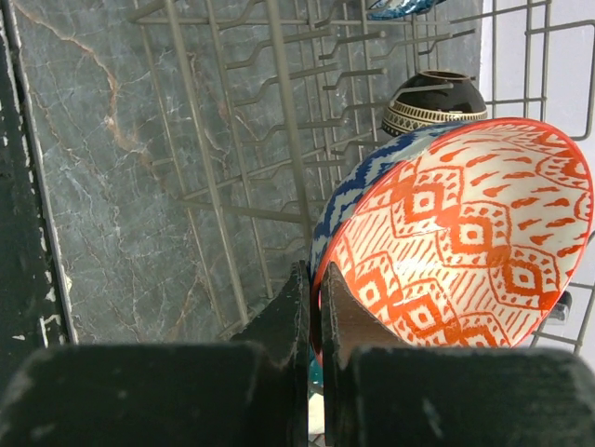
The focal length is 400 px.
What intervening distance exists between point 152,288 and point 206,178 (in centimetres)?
9.4

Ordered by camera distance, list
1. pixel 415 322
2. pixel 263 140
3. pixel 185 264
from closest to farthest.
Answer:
pixel 415 322
pixel 185 264
pixel 263 140

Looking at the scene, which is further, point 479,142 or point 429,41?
point 429,41

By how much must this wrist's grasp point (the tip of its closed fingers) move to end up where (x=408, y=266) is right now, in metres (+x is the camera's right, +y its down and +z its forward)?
(0.046, 0.004, 0.041)

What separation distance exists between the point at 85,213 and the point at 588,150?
29.00 inches

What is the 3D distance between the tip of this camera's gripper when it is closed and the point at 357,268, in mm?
36

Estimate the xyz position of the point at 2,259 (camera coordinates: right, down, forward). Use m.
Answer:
(-0.171, 0.021, 0.242)

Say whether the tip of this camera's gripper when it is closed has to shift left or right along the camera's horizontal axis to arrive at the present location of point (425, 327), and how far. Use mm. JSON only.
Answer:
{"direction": "right", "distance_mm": 53}

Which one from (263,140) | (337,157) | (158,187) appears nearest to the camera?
(158,187)

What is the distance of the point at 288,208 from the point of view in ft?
1.323

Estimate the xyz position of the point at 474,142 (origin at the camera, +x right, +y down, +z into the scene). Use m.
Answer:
(0.068, -0.031, 0.150)

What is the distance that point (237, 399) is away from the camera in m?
0.032

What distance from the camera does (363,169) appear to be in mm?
130

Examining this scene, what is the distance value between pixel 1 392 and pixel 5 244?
0.293 feet

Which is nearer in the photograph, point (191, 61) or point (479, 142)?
point (479, 142)

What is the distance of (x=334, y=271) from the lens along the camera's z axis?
0.127m

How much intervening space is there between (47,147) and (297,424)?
0.836 feet

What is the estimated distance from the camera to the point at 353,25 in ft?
1.443

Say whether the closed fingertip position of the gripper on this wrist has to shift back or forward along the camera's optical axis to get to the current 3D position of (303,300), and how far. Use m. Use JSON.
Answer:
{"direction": "back", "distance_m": 0.044}

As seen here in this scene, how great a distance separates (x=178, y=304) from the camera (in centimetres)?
32.9

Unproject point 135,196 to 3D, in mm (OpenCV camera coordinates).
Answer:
(-115, -19, 294)

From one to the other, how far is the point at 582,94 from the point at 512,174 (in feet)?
2.099

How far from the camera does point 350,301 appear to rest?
102mm

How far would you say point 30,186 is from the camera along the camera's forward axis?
9.74 inches

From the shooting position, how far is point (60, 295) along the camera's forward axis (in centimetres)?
26.7

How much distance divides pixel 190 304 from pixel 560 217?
274mm

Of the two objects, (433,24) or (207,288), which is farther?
(433,24)
